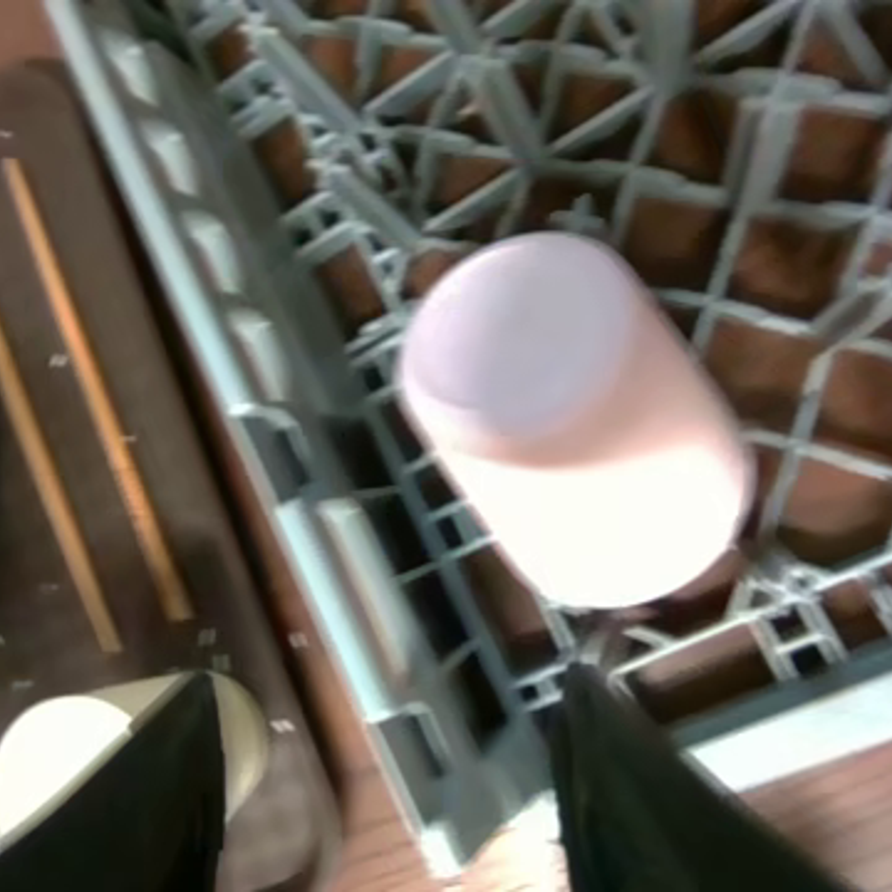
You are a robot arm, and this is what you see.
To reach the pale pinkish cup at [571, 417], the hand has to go right.
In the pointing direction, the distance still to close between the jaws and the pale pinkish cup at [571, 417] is 86mm.
